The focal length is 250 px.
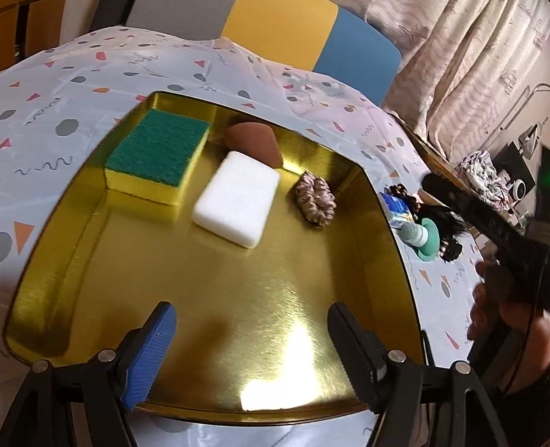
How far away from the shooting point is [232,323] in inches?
6.56

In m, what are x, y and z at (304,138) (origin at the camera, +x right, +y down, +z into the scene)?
(0.037, -0.103, 0.293)

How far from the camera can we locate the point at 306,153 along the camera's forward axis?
1.008 feet

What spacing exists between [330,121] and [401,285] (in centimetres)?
51.1

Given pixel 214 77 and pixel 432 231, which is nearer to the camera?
pixel 432 231

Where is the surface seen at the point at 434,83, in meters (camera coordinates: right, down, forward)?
(0.817, -0.707, 0.933)

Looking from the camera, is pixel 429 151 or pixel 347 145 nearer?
pixel 347 145

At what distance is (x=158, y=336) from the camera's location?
3.35 inches

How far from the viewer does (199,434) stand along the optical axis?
4.30 inches

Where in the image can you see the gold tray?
(339, 204)

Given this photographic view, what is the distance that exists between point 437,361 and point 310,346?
211 millimetres

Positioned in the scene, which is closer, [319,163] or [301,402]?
[301,402]

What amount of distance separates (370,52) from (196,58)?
2.613 ft

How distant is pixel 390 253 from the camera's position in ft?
0.779

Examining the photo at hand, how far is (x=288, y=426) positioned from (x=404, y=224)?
351mm

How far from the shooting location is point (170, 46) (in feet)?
1.478

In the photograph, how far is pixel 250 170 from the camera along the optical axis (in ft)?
0.769

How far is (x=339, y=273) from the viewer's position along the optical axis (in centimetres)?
24.7
